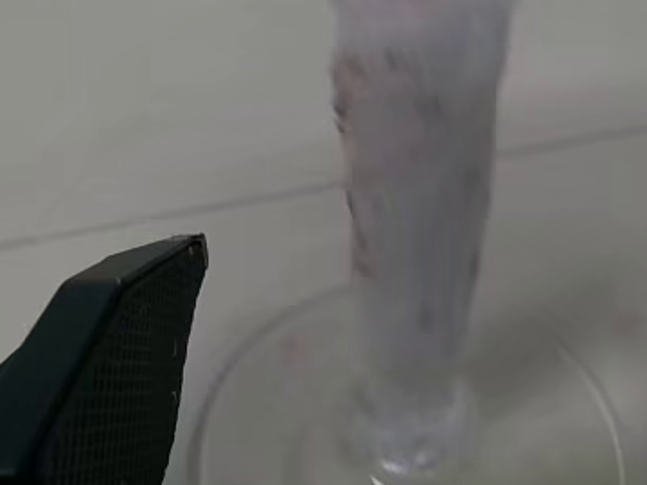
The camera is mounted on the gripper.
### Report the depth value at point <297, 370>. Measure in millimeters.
122 millimeters

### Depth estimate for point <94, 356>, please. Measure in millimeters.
67 millimeters

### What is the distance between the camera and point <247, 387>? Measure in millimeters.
122 millimeters

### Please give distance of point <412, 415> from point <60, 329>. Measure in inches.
2.5 inches

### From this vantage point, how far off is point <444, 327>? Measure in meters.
0.121 meters

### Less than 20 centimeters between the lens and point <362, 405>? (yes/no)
Yes

